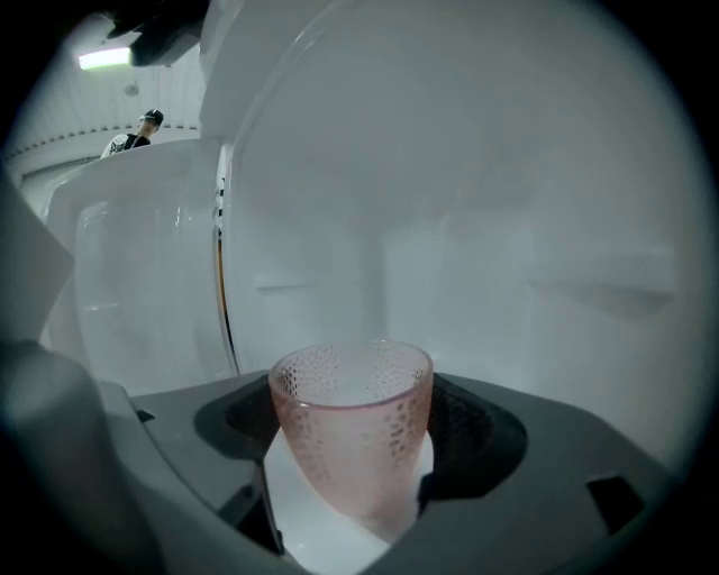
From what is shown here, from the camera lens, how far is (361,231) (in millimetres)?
208

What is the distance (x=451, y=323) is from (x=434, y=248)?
8.3cm

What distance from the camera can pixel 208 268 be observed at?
0.137 meters

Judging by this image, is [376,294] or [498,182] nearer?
[498,182]

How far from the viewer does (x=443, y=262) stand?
0.164 m

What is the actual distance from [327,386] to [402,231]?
0.172 meters

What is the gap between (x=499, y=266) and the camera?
5.10 inches

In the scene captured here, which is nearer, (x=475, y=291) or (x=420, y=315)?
(x=475, y=291)

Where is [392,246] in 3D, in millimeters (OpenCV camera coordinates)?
(42, -53, 198)

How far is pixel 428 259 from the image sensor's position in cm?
17.4

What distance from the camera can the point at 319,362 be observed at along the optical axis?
0.097 m

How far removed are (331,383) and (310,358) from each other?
0.022 metres

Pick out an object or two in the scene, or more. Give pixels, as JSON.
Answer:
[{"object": "pink cup", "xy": [351, 427]}]

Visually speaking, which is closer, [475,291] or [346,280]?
[475,291]

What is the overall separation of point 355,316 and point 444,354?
0.392 ft

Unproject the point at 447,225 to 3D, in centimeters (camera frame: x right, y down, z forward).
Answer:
(9.1, -6.6, 15.4)

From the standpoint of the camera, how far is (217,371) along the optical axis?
144 millimetres

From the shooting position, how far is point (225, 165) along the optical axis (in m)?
0.129
